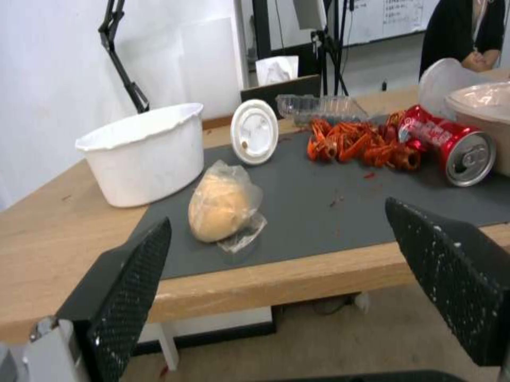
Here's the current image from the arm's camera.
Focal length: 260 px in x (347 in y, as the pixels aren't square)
How wide is the bun from the gripper's point of view?
[A] 0.5 in
[B] 5.7 in
[C] 2.6 in
[D] 1.2 in
[C] 2.6 in
Compute the depth of the tub in camera coordinates.
[A] 22.1 in
[B] 15.6 in
[B] 15.6 in
how far is it the tub to the bun
[A] 4.6 in
[B] 15.2 in
[C] 6.9 in
[D] 10.3 in
[C] 6.9 in
